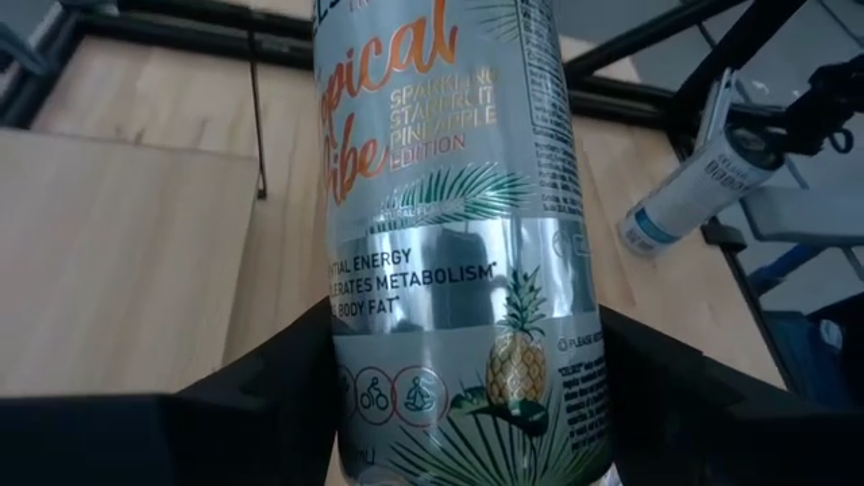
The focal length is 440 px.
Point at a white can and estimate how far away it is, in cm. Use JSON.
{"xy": [733, 164], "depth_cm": 35.6}
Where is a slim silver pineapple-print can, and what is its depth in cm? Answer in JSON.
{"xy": [469, 336], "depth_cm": 7.1}
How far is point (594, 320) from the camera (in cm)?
8.2
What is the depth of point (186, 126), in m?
0.416
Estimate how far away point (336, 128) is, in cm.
8.8
